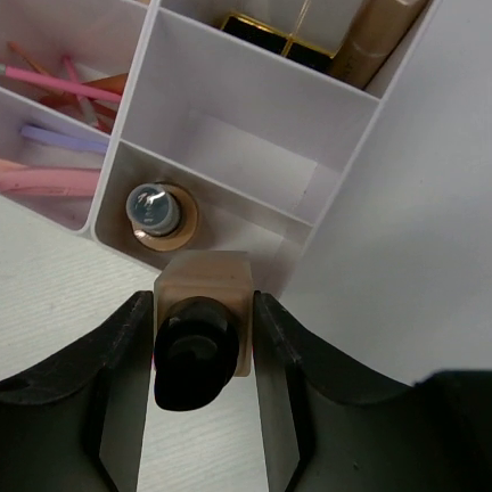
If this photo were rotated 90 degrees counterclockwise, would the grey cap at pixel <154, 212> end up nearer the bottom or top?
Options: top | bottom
bottom
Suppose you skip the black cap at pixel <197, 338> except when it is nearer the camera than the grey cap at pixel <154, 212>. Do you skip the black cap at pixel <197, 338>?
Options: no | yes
no
